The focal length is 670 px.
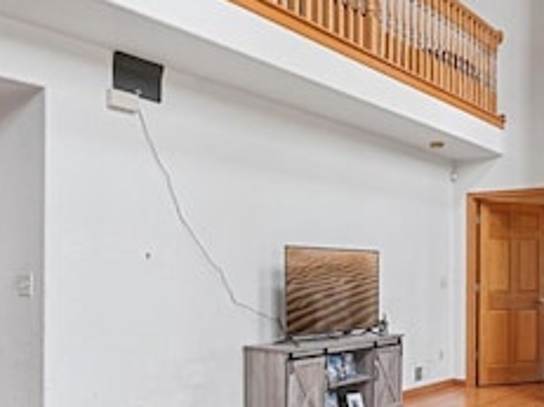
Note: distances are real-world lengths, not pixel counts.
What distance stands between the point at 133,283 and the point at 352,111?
6.57ft

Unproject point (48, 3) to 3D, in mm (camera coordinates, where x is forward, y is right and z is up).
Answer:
(3282, -944, 857)

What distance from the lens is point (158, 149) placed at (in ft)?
13.7

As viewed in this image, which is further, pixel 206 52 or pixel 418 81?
pixel 418 81

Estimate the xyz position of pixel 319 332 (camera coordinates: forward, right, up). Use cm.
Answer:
(468, 35, -92)

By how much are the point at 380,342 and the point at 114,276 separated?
208 cm

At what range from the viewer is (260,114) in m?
4.79

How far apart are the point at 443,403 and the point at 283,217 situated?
7.42 ft

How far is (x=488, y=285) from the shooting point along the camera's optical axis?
6453 mm

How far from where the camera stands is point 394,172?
236 inches

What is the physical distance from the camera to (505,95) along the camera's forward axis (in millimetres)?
6396

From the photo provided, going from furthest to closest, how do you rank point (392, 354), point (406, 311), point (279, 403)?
point (406, 311)
point (392, 354)
point (279, 403)

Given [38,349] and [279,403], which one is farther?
[279,403]

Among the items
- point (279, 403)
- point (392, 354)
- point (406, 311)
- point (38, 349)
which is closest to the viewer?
point (38, 349)

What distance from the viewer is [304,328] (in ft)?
15.0

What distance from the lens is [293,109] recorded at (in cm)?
502

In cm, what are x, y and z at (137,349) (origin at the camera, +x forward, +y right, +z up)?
(396, -74, -85)

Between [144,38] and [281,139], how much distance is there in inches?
58.7

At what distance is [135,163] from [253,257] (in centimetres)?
108

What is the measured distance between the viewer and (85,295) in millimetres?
3782

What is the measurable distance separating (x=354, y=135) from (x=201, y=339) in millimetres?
2209

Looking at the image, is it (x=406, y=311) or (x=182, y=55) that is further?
(x=406, y=311)

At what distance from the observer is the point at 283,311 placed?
4722 mm
